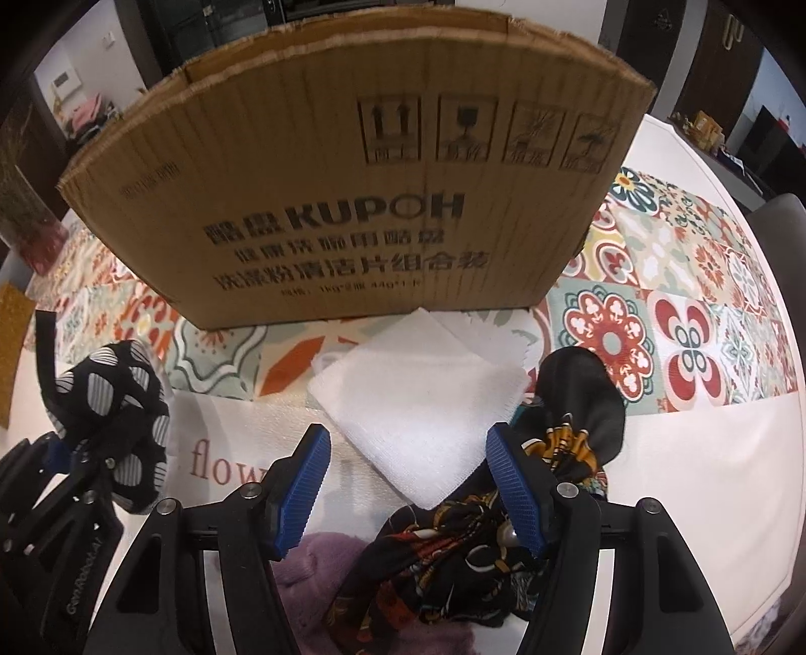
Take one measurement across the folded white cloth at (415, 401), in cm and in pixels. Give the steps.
Physical size ≈ 7.6 cm
Edges: (362, 454), (469, 350)
Size in the image = sqrt((469 - 362)^2 + (454 - 350)^2) = 149 px
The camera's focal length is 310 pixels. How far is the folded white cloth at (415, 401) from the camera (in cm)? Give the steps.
Depth = focal length * physical size / size in the image = 310 * 7.6 / 149 = 15.8 cm
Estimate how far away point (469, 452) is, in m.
0.14
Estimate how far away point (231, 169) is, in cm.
7.7
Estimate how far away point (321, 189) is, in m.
0.09
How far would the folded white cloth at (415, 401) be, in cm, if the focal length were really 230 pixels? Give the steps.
Depth = focal length * physical size / size in the image = 230 * 7.6 / 149 = 11.7 cm
